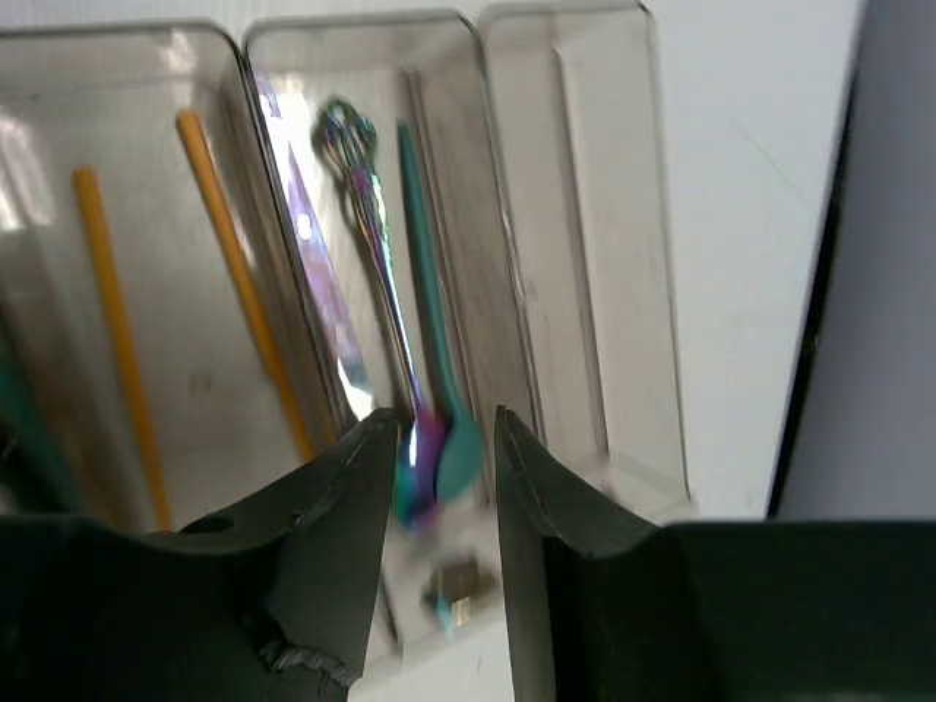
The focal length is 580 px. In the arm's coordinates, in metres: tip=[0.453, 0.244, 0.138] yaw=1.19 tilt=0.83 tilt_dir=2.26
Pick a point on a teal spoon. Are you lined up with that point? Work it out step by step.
Teal spoon: pixel (462, 452)
Where the gripper would land if lowered straight down: (331, 354)
Error right in the image: about 0.058 m
Error up in the image: about -0.049 m
Image right, in the arm's axes = (cos(yaw), sin(yaw)) = (cos(1.19), sin(1.19)) = (0.372, 0.928)
Image up, in the arm's axes = (-sin(yaw), cos(yaw)) = (-0.928, 0.372)
Move = error right * image right + error up * image up = 0.058 * (0.372, 0.928) + (-0.049) * (-0.928, 0.372) = (0.067, 0.036) m
Goal = tip + move = (0.453, 0.244) + (0.067, 0.036) = (0.520, 0.280) m
Length of the move = sqrt(0.067^2 + 0.036^2) = 0.076 m
Lined up (within 0.02 m)? 0.076 >= 0.02, so no
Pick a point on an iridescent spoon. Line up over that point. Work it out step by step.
Iridescent spoon: pixel (345, 135)
Where the gripper would land if lowered straight down: (331, 354)
Error right in the image: about 0.009 m
Error up in the image: about 0.092 m
Image right, in the arm's axes = (cos(yaw), sin(yaw)) = (cos(1.19), sin(1.19)) = (0.372, 0.928)
Image up, in the arm's axes = (-sin(yaw), cos(yaw)) = (-0.928, 0.372)
Move = error right * image right + error up * image up = 0.009 * (0.372, 0.928) + 0.092 * (-0.928, 0.372) = (-0.082, 0.043) m
Goal = tip + move = (0.453, 0.244) + (-0.082, 0.043) = (0.371, 0.287) m
Length of the move = sqrt((-0.082)^2 + 0.043^2) = 0.093 m
Lined up before moving (within 0.02 m)? 0.093 >= 0.02, so no
